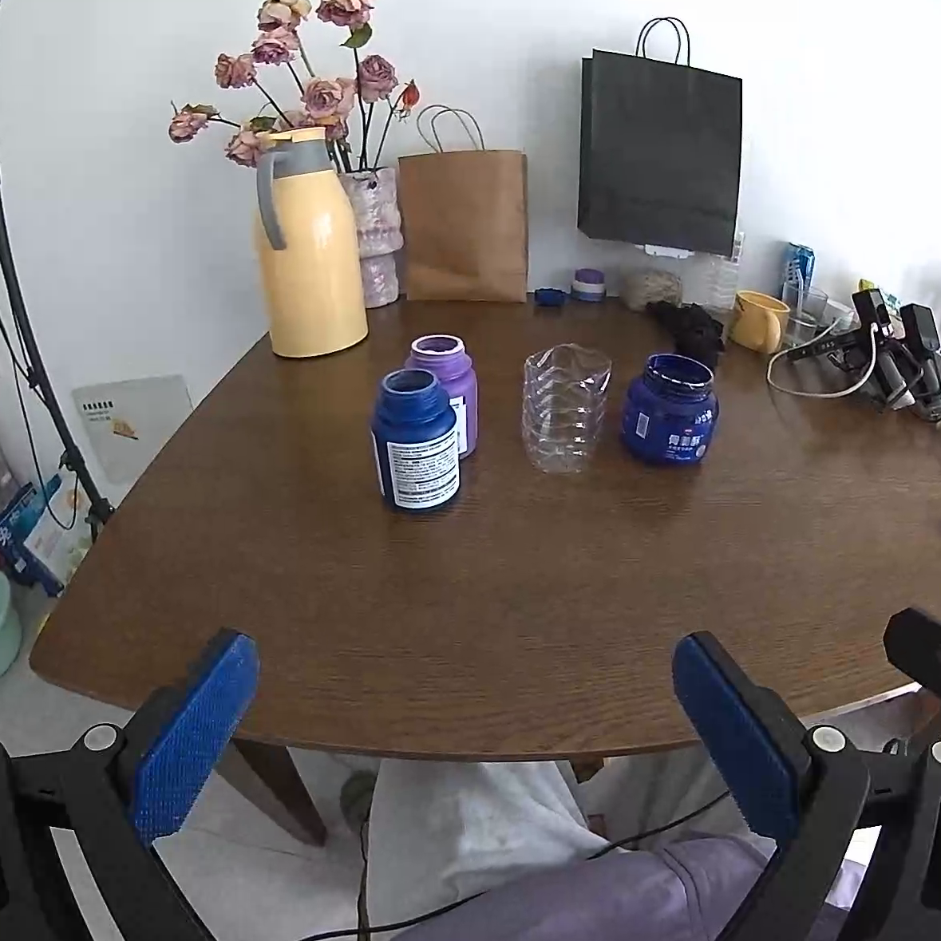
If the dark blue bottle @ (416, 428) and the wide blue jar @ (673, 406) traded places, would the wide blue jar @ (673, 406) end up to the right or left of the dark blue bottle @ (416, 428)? Left.
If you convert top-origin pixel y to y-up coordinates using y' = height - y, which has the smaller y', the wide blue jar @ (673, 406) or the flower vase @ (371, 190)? The wide blue jar.
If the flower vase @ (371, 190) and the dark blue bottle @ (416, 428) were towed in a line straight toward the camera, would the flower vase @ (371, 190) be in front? No.
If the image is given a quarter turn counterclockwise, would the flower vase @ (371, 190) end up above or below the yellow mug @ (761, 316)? Below.
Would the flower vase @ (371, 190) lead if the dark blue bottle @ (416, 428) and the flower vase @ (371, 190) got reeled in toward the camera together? No.
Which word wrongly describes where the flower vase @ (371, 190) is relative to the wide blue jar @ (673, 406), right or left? Right.
